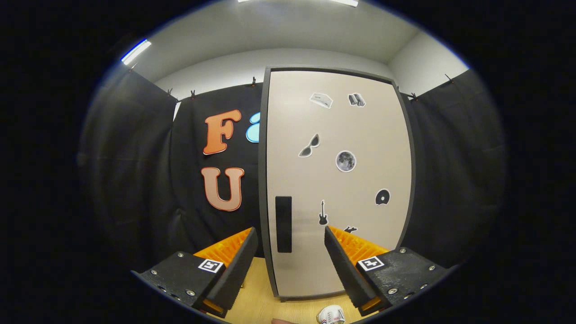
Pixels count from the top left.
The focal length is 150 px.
Between the point at (306, 150) and the point at (214, 207), the one closer to the camera is the point at (306, 150).
Checking the point at (193, 91) against the point at (273, 62), the one with less depth is the point at (193, 91).
The camera is separated from the point at (366, 121) by 0.282 m.
For the point at (183, 141) versus the point at (269, 223), the deeper object is the point at (183, 141).
As the crow flies, the point at (273, 62) to the point at (193, 91) is 0.802 m.
The actual distance between the point at (306, 150) and the point at (214, 207) is close to 0.753 m.
